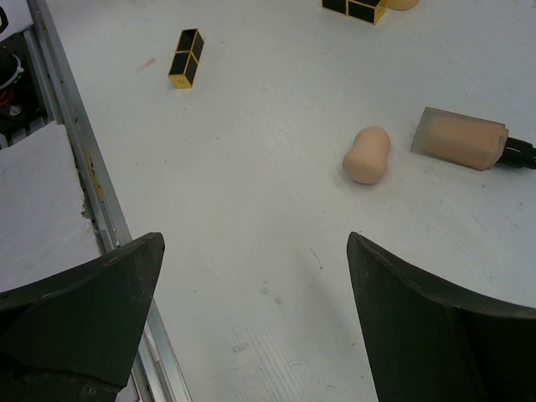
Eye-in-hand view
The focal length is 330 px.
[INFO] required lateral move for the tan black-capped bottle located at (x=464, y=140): Right
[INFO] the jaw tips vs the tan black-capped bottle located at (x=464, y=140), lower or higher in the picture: Lower
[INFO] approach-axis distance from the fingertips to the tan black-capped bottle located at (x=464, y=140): 13.4 cm
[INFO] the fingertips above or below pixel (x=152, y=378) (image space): Above
